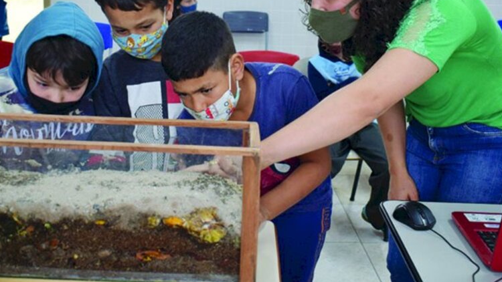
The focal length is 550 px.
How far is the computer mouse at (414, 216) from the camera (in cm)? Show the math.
Edges: (397, 206), (434, 225)
Actual span ≈ 9.5 cm
Span in the image = sqrt((434 - 397)^2 + (225 - 206)^2) = 42 px
Depth = focal length * actual span / span in the image = 550 * 9.5 / 42 = 124.4 cm
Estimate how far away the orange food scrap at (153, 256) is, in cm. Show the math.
Edges: (135, 257), (170, 255)
Actual span ≈ 5.6 cm
Span in the image = sqrt((170 - 135)^2 + (257 - 255)^2) = 35 px
Depth = focal length * actual span / span in the image = 550 * 5.6 / 35 = 88.0 cm
